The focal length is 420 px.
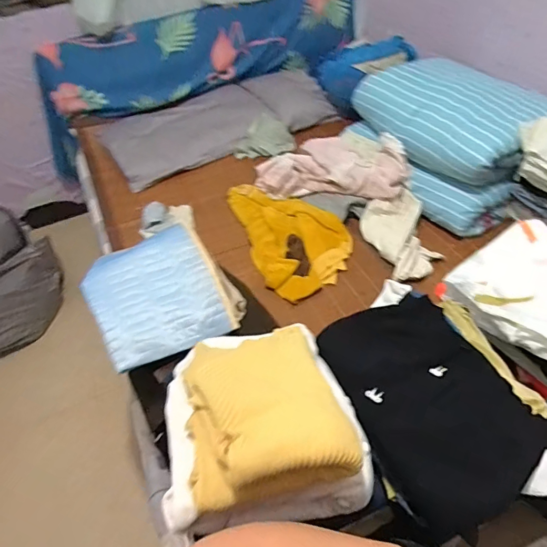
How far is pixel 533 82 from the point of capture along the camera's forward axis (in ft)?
4.882

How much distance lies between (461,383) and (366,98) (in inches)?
49.68

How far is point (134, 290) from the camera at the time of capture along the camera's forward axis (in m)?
0.781

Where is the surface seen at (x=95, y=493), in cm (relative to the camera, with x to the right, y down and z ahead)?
(-56.4, 69.9, 132.5)

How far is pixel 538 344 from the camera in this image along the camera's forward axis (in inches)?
27.07

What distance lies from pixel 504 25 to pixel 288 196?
1002mm

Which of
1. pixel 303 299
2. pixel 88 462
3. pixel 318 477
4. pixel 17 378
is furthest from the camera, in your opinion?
pixel 17 378

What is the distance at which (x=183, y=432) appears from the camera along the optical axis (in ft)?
1.745

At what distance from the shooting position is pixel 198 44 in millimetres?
1877

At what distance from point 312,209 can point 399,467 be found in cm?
96.8

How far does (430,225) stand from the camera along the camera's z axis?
1365mm

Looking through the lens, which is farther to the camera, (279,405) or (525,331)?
(525,331)

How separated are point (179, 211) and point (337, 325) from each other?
0.978 meters

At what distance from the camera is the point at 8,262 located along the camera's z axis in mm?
1649

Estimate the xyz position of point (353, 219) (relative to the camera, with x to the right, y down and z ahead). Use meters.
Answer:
(0.269, -0.182, 1.409)

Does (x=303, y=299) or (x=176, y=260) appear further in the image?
(x=303, y=299)

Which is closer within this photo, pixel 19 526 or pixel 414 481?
pixel 414 481

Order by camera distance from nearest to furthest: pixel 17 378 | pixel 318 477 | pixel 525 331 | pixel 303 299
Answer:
pixel 318 477 → pixel 525 331 → pixel 303 299 → pixel 17 378

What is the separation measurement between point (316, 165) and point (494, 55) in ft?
2.708

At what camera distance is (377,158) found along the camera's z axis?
142.8cm

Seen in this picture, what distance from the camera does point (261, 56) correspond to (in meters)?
2.023

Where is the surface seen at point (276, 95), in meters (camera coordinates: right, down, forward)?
(0.013, -0.809, 1.902)

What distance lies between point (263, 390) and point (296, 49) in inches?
78.98
